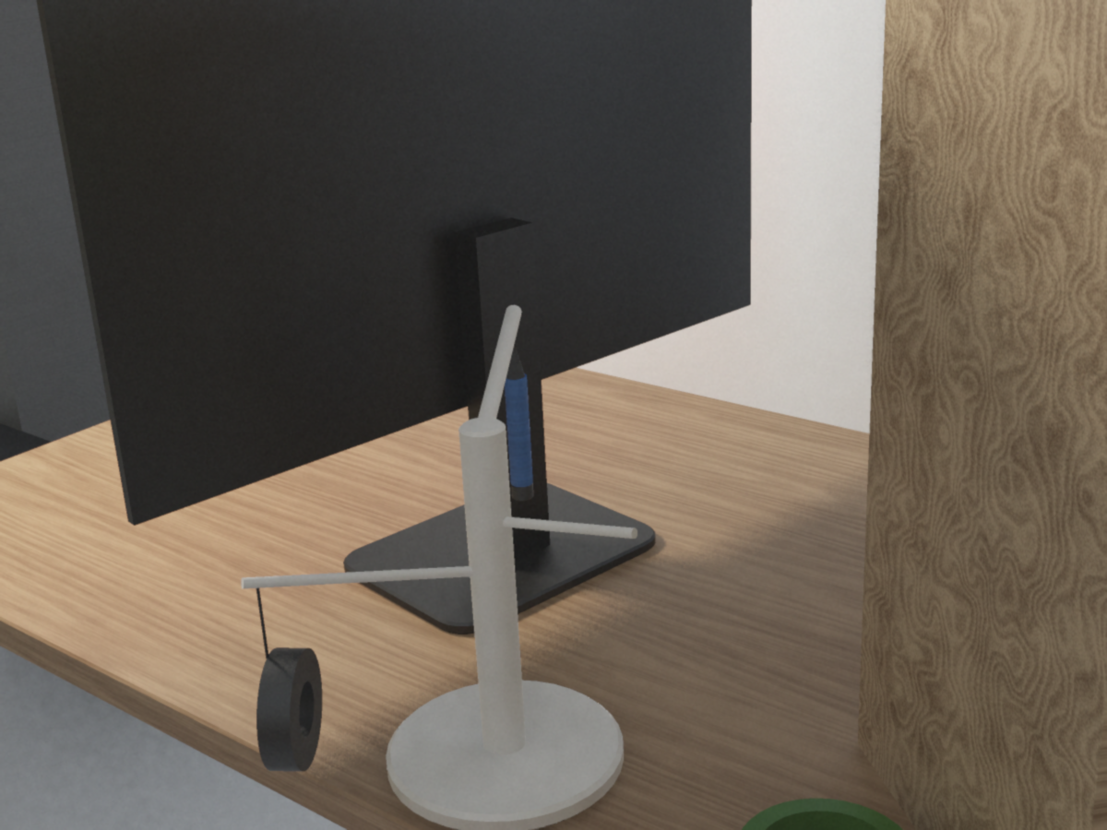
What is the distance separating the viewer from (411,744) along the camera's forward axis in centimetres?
91.1

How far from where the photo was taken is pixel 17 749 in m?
2.360

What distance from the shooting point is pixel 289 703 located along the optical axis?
797mm

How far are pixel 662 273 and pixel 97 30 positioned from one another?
0.535 m

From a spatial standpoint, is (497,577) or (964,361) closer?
(964,361)

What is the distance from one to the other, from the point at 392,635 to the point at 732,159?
1.662ft

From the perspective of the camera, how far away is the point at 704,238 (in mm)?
1243

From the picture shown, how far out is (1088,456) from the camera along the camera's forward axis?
1.960 feet

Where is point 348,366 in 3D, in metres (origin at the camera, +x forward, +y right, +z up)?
(1.020, -0.146, 0.035)

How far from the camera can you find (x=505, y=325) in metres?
0.936

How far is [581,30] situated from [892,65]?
0.396m

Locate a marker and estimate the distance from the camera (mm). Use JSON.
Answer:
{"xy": [518, 430], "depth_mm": 976}

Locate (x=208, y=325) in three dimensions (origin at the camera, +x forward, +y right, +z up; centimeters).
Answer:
(93.6, -22.6, 5.9)

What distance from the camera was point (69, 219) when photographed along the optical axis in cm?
309.3

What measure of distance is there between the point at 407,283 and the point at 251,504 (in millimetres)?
353

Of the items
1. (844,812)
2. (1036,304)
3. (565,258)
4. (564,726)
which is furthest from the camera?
(565,258)

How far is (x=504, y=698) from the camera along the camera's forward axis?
88.1 centimetres

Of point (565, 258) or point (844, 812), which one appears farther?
point (565, 258)

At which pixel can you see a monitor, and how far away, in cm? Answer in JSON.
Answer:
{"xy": [392, 231], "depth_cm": 101.7}
